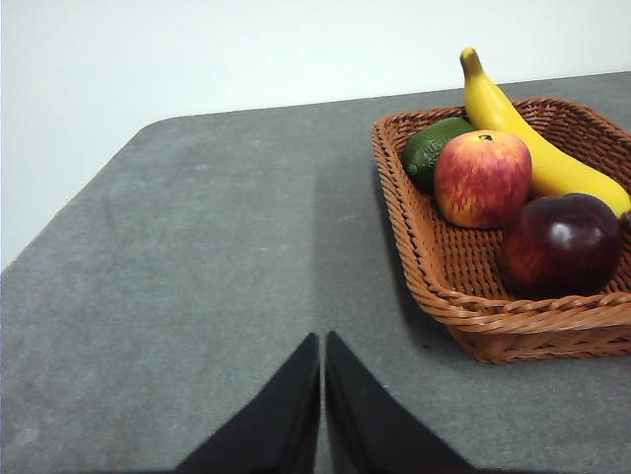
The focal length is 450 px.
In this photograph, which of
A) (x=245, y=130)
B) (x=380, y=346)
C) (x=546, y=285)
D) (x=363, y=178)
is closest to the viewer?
(x=546, y=285)

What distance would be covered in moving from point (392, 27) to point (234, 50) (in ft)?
0.767

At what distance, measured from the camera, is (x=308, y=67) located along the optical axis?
67.7cm

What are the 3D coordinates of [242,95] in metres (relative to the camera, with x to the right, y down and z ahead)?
(-0.126, -0.221, 0.697)

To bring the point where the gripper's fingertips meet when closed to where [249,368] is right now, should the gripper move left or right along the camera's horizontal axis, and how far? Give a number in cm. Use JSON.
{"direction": "left", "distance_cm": 4.5}

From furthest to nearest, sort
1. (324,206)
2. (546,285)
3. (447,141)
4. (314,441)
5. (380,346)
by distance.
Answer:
(324,206) → (447,141) → (380,346) → (546,285) → (314,441)

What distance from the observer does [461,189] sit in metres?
0.322

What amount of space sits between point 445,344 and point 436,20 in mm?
539

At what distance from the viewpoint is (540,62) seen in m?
0.683

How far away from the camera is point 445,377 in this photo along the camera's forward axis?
0.251 m

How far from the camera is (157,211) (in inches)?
17.67

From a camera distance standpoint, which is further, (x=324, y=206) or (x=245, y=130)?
(x=245, y=130)

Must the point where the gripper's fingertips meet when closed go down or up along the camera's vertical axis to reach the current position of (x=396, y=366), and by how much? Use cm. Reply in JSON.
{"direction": "down", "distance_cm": 4.5}

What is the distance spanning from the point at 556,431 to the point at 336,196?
27.9 cm

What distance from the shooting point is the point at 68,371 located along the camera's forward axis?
0.281 metres

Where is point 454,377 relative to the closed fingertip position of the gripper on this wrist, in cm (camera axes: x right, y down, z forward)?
(7.2, 4.8, 12.7)

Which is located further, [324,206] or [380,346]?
[324,206]

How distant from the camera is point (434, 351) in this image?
26.7cm

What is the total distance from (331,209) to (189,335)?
0.180 metres

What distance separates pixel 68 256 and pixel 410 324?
11.90 inches

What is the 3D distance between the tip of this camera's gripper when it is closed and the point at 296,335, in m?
0.170

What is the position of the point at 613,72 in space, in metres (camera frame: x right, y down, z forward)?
(0.448, -0.254, 0.691)

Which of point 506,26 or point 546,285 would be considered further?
point 506,26

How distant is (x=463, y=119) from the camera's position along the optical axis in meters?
0.421

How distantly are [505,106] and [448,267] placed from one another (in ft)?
0.549

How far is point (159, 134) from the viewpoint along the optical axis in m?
0.663

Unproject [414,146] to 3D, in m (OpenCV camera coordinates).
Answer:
(0.078, -0.078, 0.383)
